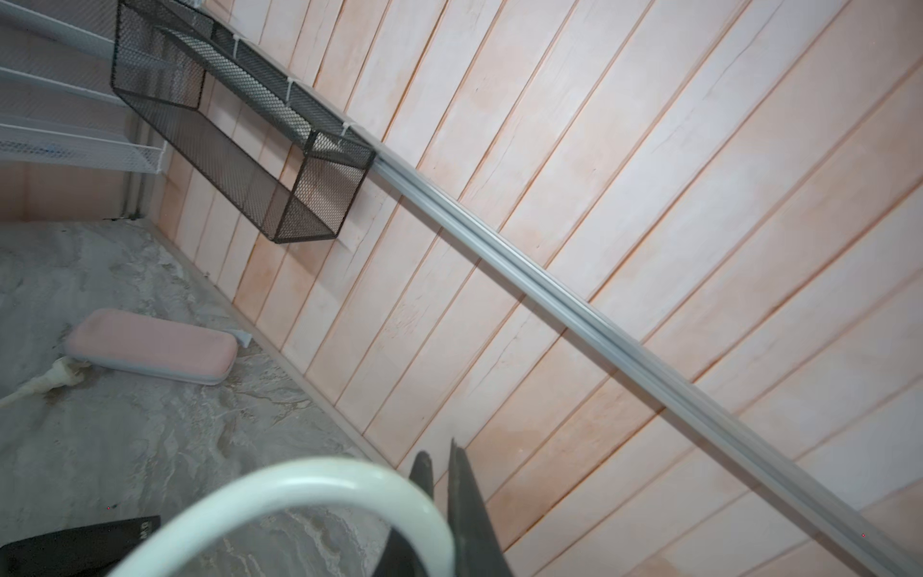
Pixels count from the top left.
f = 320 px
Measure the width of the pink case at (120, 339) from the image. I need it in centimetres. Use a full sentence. The width across the pink case at (120, 339) works out to 7.2 centimetres.
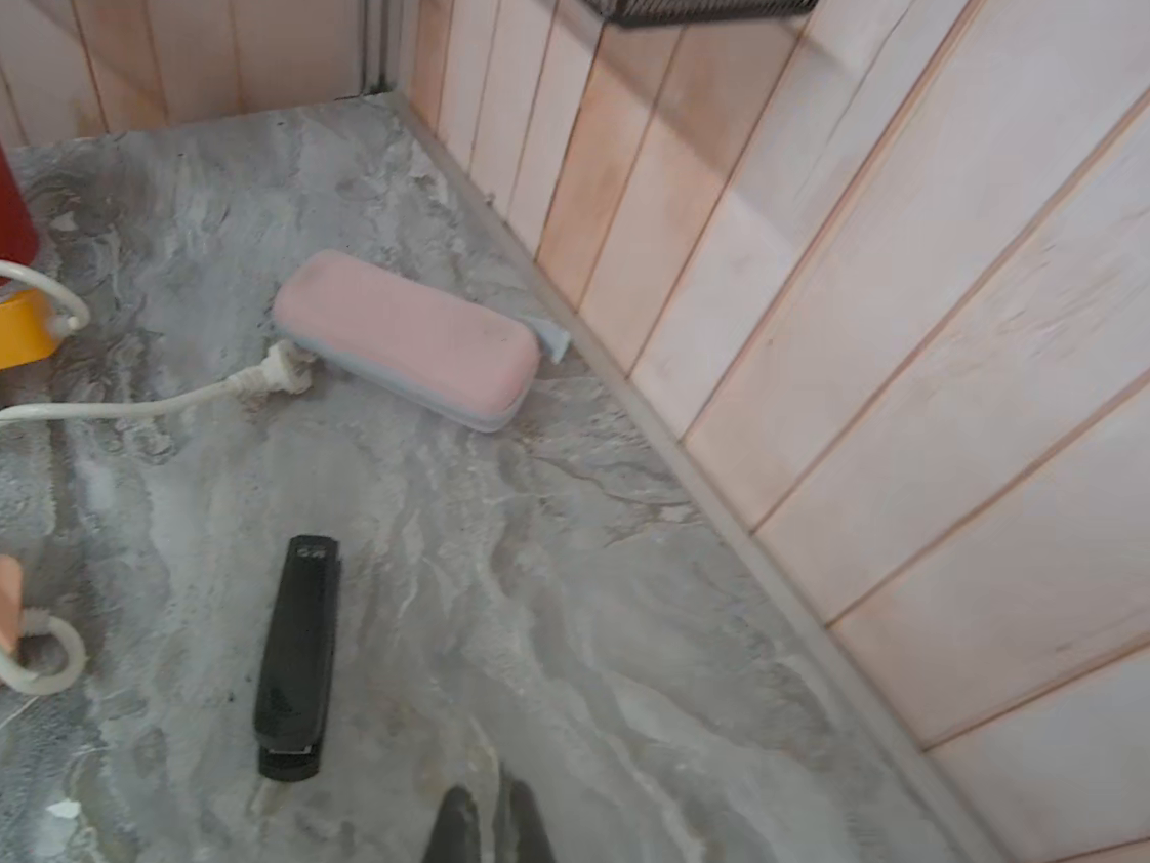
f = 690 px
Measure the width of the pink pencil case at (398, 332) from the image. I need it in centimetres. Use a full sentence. The width across the pink pencil case at (398, 332) works out to 7.0 centimetres.
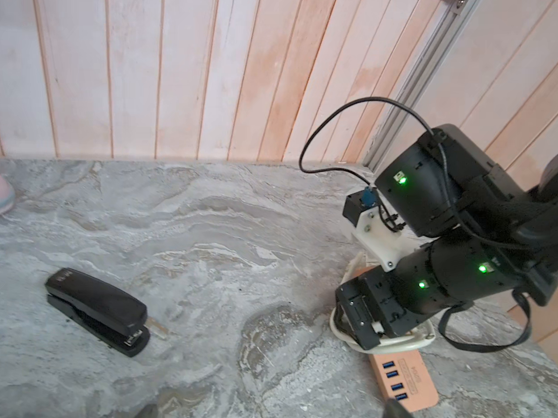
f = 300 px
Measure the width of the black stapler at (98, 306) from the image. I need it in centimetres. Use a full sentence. The width across the black stapler at (98, 306) works out to 4.5 centimetres.
